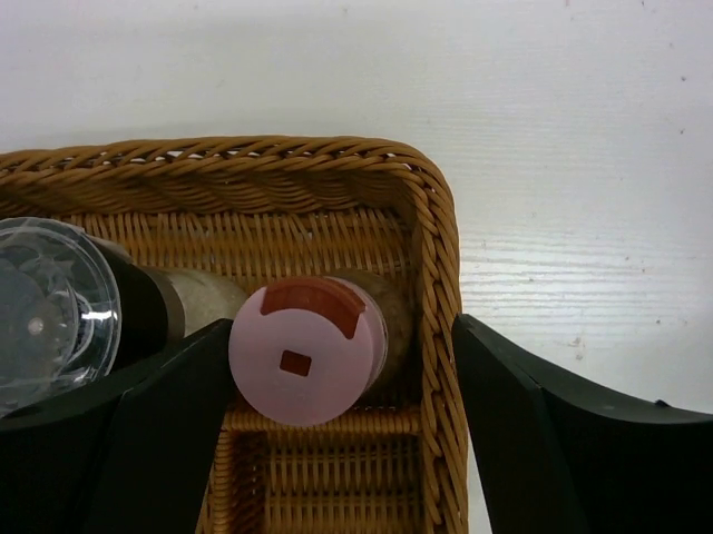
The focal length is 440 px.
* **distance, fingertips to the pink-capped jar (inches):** 0.7
